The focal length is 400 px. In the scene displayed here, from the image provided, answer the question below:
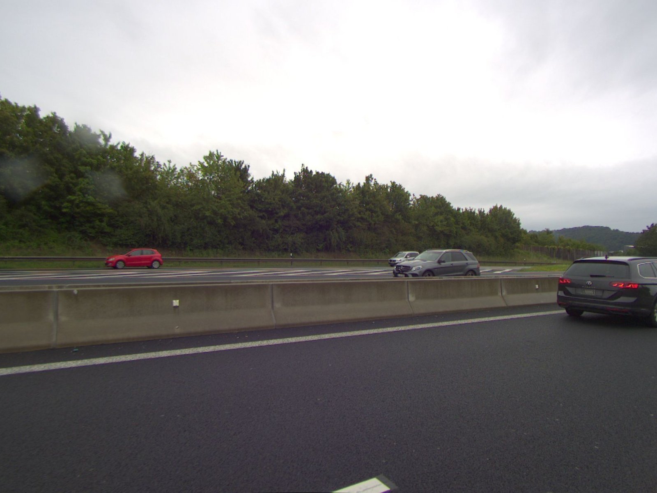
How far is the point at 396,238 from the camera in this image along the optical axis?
60.8 metres

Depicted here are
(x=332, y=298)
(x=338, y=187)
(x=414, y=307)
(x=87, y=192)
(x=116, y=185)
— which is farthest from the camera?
(x=338, y=187)

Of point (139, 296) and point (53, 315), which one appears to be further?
point (139, 296)

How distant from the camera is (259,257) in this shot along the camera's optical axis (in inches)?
1551

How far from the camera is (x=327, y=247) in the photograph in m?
51.7

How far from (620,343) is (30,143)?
132 feet

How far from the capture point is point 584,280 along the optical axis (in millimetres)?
8662

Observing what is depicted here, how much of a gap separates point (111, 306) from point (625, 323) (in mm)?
10087

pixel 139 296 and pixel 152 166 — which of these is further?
pixel 152 166

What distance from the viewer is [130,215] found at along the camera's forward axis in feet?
117

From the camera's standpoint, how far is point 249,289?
24.5 ft

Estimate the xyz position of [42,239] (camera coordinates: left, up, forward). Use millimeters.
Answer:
(23033, 571, 31262)

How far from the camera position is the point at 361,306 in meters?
8.74

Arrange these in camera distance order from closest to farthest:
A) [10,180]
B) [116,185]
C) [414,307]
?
1. [414,307]
2. [10,180]
3. [116,185]

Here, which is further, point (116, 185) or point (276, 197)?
point (276, 197)

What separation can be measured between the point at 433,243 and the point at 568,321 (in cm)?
6003

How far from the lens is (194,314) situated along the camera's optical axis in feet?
22.3

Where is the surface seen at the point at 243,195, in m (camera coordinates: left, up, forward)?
(9.77, 5.58, 45.84)

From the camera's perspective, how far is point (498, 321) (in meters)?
8.78

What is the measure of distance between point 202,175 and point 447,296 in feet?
125

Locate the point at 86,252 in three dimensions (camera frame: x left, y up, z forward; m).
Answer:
(20.03, -0.46, 32.27)

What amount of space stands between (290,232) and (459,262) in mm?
29356

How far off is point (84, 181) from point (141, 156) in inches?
326
